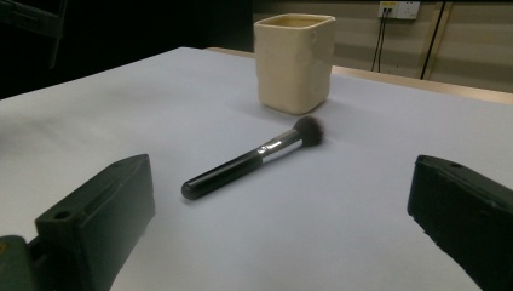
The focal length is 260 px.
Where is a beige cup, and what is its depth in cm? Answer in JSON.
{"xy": [294, 36], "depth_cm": 28.2}
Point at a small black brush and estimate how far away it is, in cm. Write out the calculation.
Pixel: (305, 135)
Endpoints: (183, 194), (321, 124)
Size in pixels = sqrt((321 - 183)^2 + (194 - 124)^2) = 155 px
Actual size ≈ 15.5 cm
Depth = focal length * actual size / size in pixels = 260 * 15.5 / 155 = 26.0 cm
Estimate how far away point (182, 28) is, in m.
1.376
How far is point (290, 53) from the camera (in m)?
0.294
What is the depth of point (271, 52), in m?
0.310
